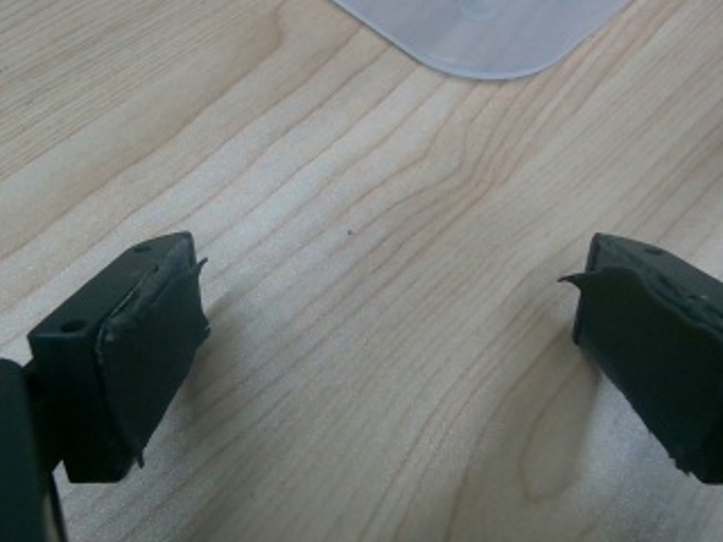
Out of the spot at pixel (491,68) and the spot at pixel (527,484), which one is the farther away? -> The farther one is the spot at pixel (491,68).
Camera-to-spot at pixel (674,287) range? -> 0.071 metres, roughly.
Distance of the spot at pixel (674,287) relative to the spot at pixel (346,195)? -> Straight line: 0.069 metres.
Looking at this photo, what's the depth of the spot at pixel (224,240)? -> Around 0.110 metres.
